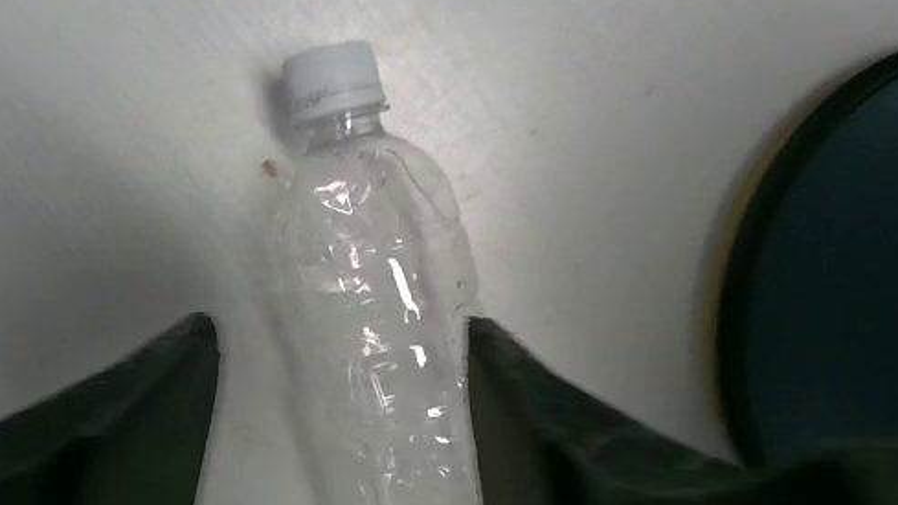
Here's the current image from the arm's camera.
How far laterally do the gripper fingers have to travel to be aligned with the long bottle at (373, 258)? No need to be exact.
For the long bottle at (373, 258): 8 mm right.

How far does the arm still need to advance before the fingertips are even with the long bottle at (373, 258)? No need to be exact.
90 mm in the pointing direction.

